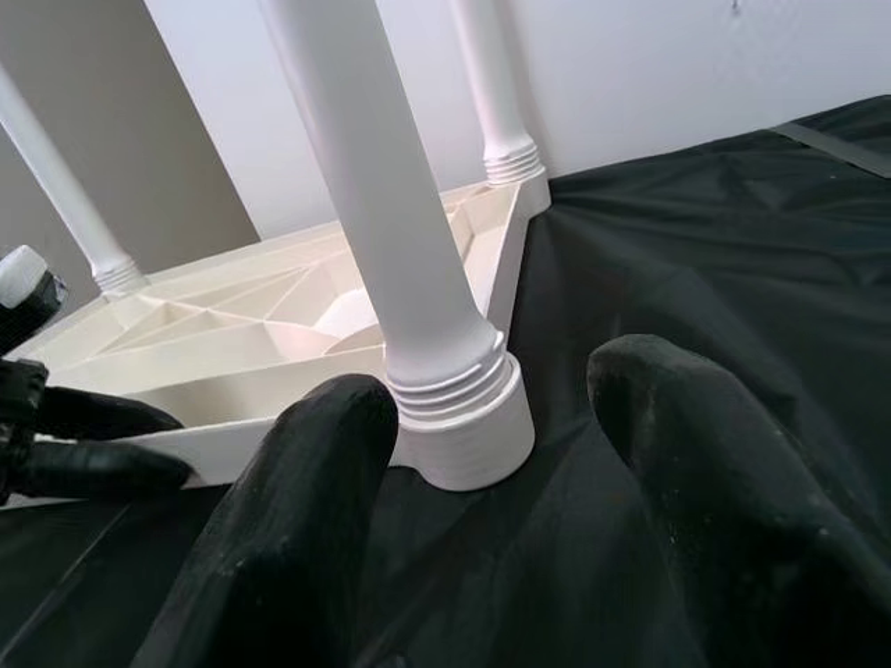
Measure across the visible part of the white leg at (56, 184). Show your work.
True span ≈ 3.4 cm
Opposite edges: (45, 192), (73, 174)
Span in pixels = √((73 − 45)² + (192 − 174)²) = 33 px
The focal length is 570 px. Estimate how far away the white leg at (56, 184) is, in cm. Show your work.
Depth = focal length × true span / span in pixels = 570 × 3.4 / 33 = 58.7 cm
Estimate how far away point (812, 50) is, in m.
0.45
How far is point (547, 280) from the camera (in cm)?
38.5
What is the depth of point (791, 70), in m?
0.46
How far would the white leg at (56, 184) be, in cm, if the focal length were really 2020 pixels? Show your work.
Depth = focal length × true span / span in pixels = 2020 × 3.4 / 33 = 208.1 cm
